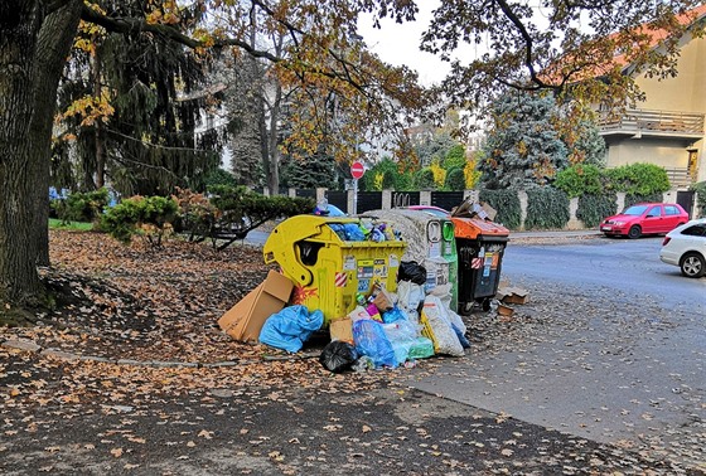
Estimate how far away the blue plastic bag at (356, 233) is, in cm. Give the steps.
Opposite edges: (345, 233), (364, 233)
Real size ≈ 22.6 cm
Size in the image = 364 − 345 = 19 px
Focal length ≈ 570 px
Depth = focal length × real size / size in the image = 570 × 22.6 / 19 = 678.0 cm
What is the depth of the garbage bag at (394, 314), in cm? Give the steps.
Opposite edges: (382, 321), (407, 317)
Real size ≈ 28.6 cm
Size in the image = √((407 − 382)² + (321 − 317)²) = 25 px
Depth = focal length × real size / size in the image = 570 × 28.6 / 25 = 652.1 cm
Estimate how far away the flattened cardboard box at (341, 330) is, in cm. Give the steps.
Opposite edges: (346, 317), (346, 342)
Real size ≈ 26.8 cm
Size in the image = 342 − 317 = 25 px
Depth = focal length × real size / size in the image = 570 × 26.8 / 25 = 611.0 cm
